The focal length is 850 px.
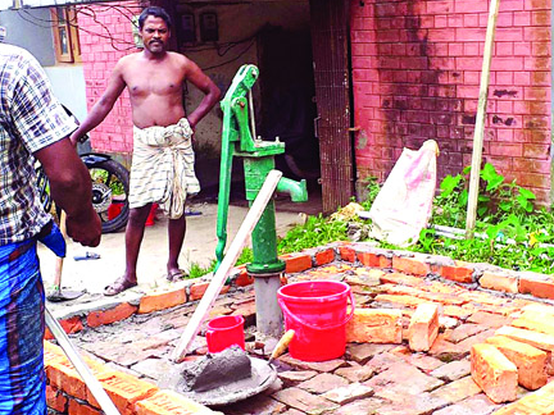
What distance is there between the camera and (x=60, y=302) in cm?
564

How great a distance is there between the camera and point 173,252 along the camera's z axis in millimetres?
6091

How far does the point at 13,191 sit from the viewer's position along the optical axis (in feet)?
8.94

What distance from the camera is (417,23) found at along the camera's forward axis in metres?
6.81

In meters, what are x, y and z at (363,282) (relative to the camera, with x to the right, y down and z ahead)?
(0.53, 0.46, 5.25)

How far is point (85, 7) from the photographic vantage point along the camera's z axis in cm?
945

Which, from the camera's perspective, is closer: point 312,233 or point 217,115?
point 312,233

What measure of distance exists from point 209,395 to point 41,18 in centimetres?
932

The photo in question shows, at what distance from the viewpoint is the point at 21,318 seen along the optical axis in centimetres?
280

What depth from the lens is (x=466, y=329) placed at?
4.38 m

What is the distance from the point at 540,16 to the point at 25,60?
4.42 m

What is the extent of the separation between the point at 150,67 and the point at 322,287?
250 cm

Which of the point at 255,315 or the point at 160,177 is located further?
the point at 160,177

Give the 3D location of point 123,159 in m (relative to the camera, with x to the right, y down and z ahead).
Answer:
(-1.82, -0.57, 10.01)

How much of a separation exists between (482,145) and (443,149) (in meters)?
0.41

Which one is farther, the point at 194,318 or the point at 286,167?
the point at 286,167

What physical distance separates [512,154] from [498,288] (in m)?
1.77

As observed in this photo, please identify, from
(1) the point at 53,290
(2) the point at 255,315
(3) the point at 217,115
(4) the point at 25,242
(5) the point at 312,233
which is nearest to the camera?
(4) the point at 25,242

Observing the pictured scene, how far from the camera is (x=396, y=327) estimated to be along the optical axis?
165 inches

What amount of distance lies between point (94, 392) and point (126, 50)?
6.82 meters

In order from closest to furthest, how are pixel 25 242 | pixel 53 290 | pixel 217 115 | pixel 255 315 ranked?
pixel 25 242, pixel 255 315, pixel 53 290, pixel 217 115

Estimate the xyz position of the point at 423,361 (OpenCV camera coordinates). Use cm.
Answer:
(69, 73, 402)

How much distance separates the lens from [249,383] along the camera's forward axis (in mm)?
3694
